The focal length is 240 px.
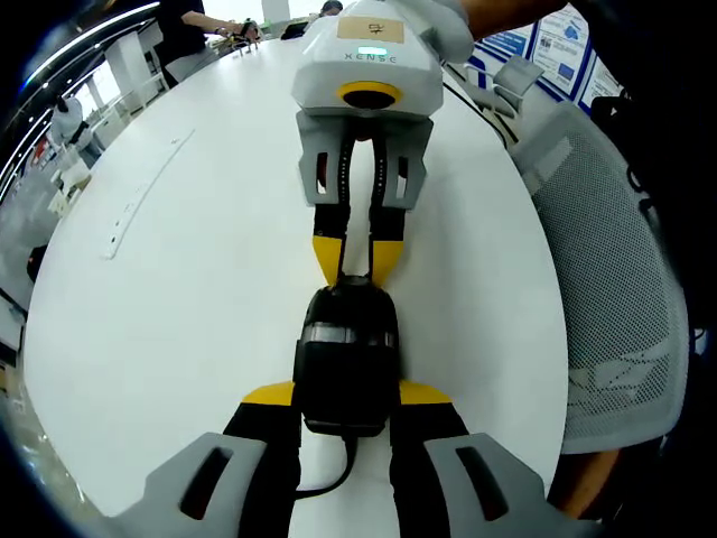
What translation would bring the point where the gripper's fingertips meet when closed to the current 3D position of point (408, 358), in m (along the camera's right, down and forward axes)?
(0.040, 0.007, 0.059)

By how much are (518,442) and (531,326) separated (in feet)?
0.380

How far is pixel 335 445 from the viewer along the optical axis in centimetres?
14.2

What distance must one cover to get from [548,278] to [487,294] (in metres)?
0.099

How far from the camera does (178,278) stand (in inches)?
7.88

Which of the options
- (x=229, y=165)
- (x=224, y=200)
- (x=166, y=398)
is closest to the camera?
(x=166, y=398)

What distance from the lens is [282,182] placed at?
9.97 inches

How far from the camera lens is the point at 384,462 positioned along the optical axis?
0.137 metres

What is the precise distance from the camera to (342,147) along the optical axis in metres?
0.139

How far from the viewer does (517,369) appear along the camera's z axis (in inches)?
6.58

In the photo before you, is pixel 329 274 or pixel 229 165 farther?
pixel 229 165

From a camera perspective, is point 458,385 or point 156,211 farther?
point 156,211

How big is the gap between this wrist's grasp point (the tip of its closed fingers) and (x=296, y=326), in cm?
8.6

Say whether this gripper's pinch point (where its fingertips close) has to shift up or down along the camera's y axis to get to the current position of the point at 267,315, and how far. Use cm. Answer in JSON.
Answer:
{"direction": "up", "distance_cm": 2.4}

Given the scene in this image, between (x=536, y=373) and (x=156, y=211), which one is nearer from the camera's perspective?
(x=536, y=373)

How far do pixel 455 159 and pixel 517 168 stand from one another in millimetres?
141

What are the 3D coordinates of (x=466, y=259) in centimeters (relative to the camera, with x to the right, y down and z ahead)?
(11.0, -1.4, 21.2)

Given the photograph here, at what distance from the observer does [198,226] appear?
22.8 centimetres

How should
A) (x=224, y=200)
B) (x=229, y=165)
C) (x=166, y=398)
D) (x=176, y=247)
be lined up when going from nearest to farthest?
(x=166, y=398)
(x=176, y=247)
(x=224, y=200)
(x=229, y=165)

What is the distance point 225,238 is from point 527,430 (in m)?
0.359

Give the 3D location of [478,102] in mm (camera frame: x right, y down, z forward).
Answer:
(966, -1319, 1276)

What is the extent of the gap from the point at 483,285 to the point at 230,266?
0.242m

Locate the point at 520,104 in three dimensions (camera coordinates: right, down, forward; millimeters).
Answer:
(1429, -1448, 1245)

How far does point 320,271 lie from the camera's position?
0.205 metres

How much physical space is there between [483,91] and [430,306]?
2.282m

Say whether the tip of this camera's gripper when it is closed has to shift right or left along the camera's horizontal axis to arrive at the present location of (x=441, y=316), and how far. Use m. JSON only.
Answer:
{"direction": "right", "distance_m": 0.072}

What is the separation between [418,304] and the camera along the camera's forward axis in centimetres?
19.4
